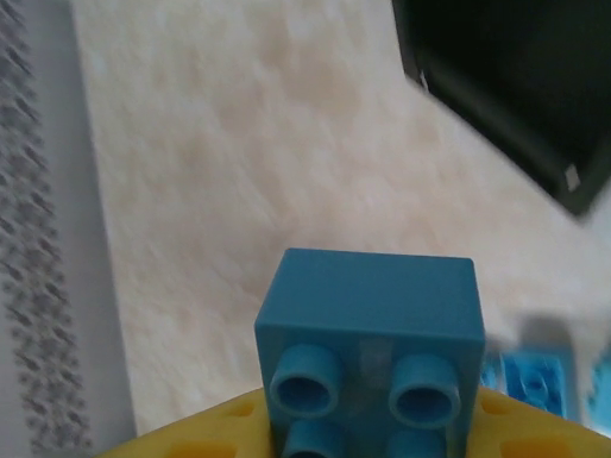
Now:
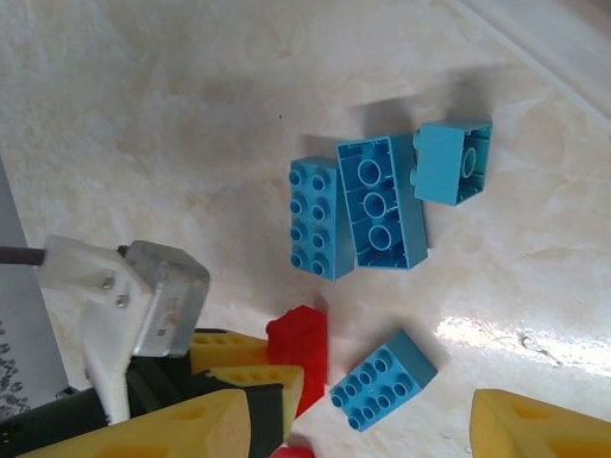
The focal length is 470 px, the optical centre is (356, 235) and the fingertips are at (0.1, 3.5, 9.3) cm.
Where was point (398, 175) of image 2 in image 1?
[567, 393]
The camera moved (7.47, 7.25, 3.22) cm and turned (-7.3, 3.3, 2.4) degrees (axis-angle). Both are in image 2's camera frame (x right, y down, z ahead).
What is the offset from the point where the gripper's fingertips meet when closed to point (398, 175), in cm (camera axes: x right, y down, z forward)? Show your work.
Match in image 1: (567, 393)
Lens distortion: small
With the camera's turn undone = (567, 393) rotated by (7.3, -3.3, -2.4) degrees = (534, 318)
Parallax in y = 318 − 175 = 143 px
Pixels from centre = 318 − 235 = 83 px
Depth = (focal length × move down − pixels from centre × move ahead) ÷ parallax = (470 × 7.25 − 83 × 3.22) ÷ 143 = (3407.5 − 267.26) ÷ 143 = 3140.24 ÷ 143 = 22.0 cm
Right of the camera = (x − centre x) × depth ÷ focal length = (398 − 356) × 22.0 ÷ 470 = 2.0 cm
Down from the camera = (y − centre y) × depth ÷ focal length = (175 − 235) × 22.0 ÷ 470 = -2.8 cm
From the fingertips = (right, down, depth) − fingertips = (2.0, -2.8, 22.0) − (0.1, 3.5, 9.3) = (1.9, -6.3, 12.7) cm
Between the fingers? no
